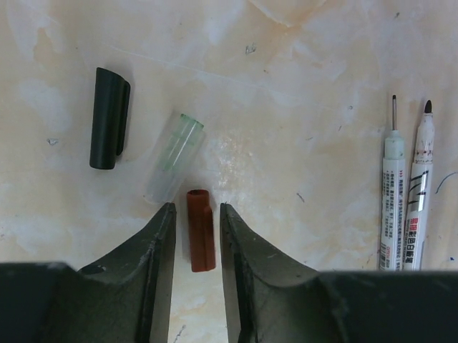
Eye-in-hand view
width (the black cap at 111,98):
0.5 inches
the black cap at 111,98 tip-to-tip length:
1.6 inches
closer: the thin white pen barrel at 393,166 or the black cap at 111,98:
The black cap
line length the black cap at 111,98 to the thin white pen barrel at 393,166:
6.1 inches
